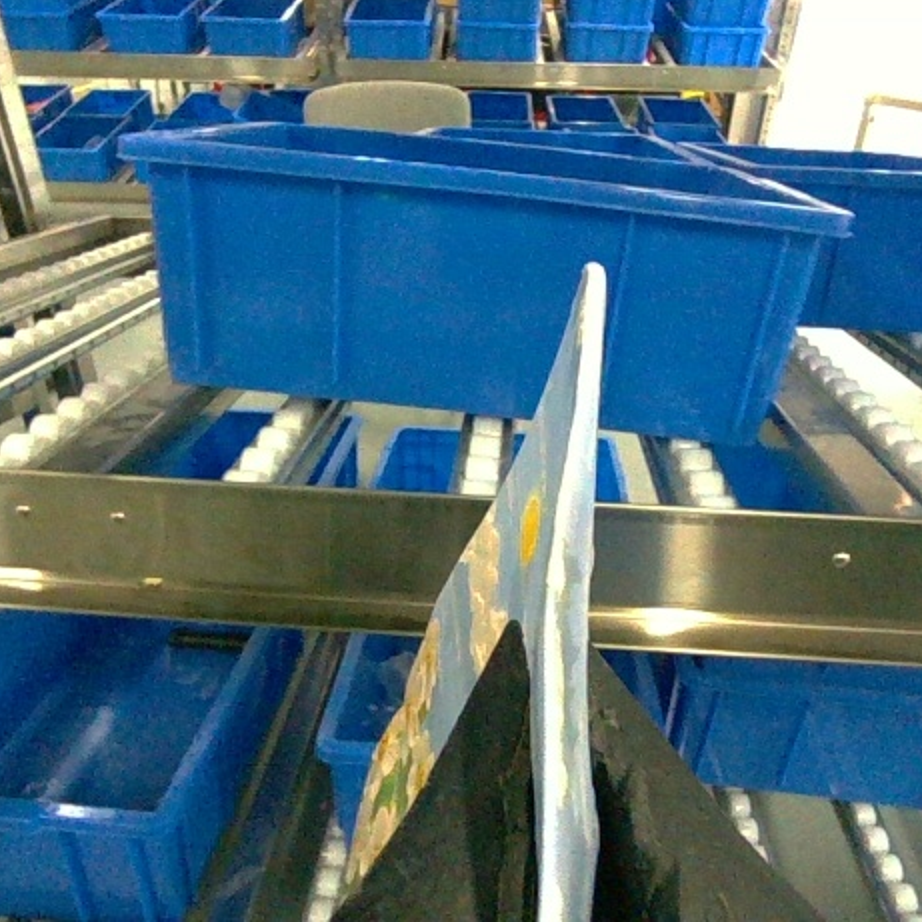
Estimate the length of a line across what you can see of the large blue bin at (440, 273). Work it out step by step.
Real span ≈ 43.3 cm
Edges: (158, 242), (796, 312)
Apparent span = √((796 - 158)² + (312 - 242)²) = 642 px
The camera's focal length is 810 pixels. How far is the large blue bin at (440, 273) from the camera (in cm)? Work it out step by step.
Depth = focal length · real span / apparent span = 810 · 43.3 / 642 = 54.6 cm
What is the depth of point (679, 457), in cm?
57.5
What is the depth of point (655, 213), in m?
0.499
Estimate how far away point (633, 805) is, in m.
0.068
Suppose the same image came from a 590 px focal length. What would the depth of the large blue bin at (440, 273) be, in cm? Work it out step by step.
Depth = focal length · real span / apparent span = 590 · 43.3 / 642 = 39.8 cm
